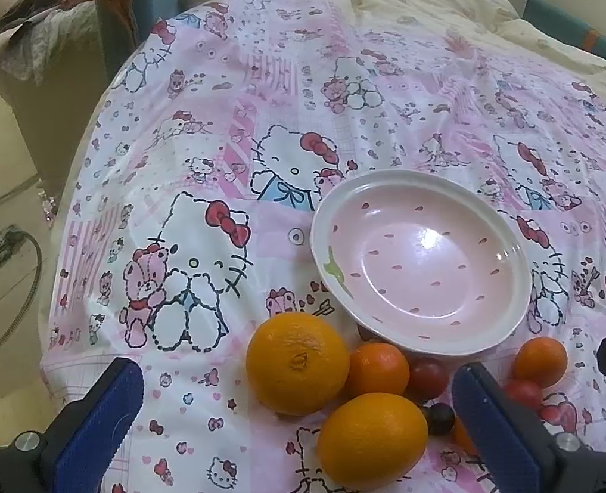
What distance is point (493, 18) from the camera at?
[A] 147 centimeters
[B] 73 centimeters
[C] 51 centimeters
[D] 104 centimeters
D

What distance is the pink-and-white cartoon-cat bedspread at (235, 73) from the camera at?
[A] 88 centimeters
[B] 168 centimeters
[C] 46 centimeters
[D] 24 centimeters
C

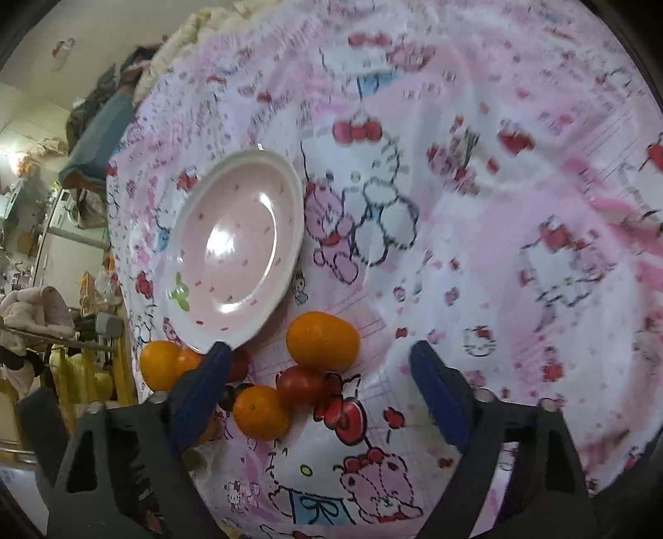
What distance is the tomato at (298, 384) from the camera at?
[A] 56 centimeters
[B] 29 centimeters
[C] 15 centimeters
C

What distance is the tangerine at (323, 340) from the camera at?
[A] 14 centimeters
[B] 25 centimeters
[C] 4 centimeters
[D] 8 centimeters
A

